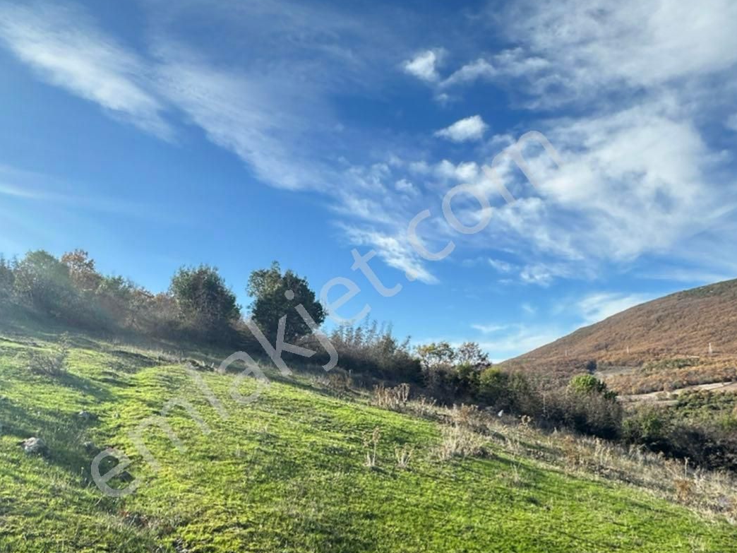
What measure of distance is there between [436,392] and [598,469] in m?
14.2

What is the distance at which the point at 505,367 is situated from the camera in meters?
31.9

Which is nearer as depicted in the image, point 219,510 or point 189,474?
point 219,510

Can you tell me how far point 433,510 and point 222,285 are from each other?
28070 millimetres

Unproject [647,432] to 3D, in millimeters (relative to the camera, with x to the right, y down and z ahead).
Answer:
(13319, 7926, 23295)

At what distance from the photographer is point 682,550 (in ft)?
28.3

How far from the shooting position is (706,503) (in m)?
12.3

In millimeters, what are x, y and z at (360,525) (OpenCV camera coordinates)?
(-189, 4505, 7985)

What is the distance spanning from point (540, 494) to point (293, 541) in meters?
6.54

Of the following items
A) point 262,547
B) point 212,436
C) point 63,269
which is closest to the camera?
point 262,547

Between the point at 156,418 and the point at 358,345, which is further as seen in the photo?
the point at 358,345

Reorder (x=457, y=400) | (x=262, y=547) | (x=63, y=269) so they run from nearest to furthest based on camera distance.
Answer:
(x=262, y=547) < (x=457, y=400) < (x=63, y=269)

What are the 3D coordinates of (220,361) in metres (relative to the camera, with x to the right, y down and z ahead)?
(-8.73, 5.33, 26.86)

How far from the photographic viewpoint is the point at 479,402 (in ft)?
90.3

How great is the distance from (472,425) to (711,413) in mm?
17764

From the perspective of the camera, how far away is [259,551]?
21.5 ft

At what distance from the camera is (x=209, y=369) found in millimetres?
22703

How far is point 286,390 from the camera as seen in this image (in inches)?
768

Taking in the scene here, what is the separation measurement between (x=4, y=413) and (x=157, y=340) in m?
21.5

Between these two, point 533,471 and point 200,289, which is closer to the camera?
point 533,471

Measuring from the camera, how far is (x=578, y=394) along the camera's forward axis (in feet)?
84.8

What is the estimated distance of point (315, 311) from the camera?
35426mm

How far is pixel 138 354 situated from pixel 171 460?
48.8 ft
